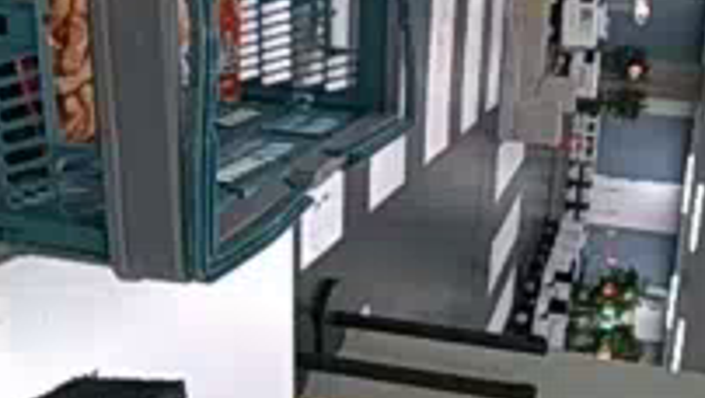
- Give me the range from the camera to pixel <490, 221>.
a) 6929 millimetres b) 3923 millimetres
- a)
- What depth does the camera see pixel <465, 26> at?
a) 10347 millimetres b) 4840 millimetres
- b)
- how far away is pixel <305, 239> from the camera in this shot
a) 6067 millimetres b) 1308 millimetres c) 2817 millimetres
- c)
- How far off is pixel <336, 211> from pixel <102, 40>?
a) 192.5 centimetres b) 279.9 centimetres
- b)
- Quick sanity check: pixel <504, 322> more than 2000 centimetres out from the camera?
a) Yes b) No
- b)
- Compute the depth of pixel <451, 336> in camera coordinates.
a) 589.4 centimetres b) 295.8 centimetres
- b)
